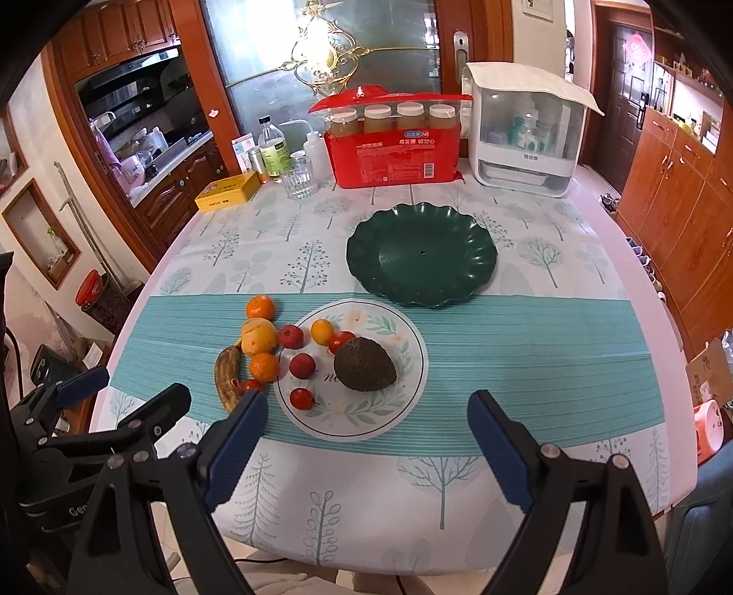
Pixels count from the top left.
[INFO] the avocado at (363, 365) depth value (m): 0.300
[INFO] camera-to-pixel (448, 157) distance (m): 0.522
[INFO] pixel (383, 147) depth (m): 0.503
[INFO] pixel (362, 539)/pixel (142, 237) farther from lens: pixel (142, 237)
